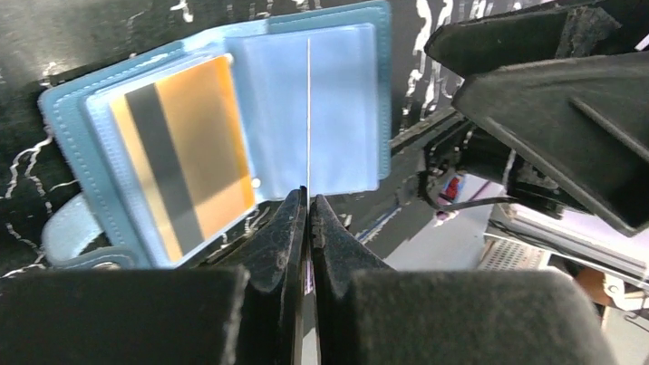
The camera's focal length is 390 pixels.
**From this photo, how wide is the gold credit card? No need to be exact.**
53 mm

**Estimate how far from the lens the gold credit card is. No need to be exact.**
162 mm

